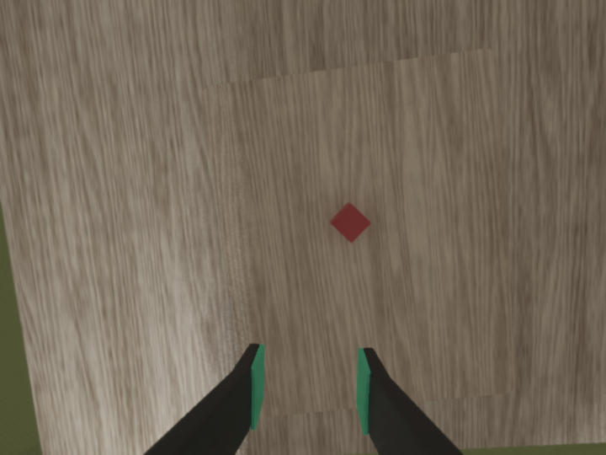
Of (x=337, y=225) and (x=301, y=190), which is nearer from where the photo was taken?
(x=337, y=225)

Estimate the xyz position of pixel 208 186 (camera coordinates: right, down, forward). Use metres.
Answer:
(-0.120, -0.052, 0.433)

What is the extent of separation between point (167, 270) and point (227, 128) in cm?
19.9

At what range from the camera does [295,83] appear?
0.416 meters

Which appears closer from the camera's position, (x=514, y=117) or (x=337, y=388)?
(x=514, y=117)

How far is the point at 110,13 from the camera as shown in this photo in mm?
413

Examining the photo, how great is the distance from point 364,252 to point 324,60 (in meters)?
0.240

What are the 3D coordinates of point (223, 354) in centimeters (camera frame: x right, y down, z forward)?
(-10.6, 16.9, 45.6)

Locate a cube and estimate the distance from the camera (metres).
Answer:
(350,222), 0.399 metres

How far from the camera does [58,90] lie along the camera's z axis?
424 mm

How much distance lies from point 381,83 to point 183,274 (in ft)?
1.128

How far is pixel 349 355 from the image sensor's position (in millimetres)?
451

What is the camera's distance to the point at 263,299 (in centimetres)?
44.6

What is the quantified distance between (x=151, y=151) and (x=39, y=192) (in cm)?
15.5

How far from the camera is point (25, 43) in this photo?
0.419 meters

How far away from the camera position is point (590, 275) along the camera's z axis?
433 millimetres

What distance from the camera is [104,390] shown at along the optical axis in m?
0.466

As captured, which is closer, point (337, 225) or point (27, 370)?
point (337, 225)
